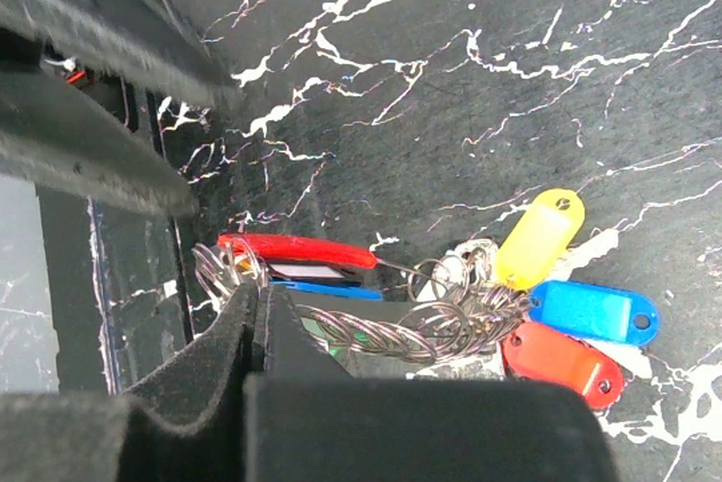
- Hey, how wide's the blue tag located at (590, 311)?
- 20 mm.
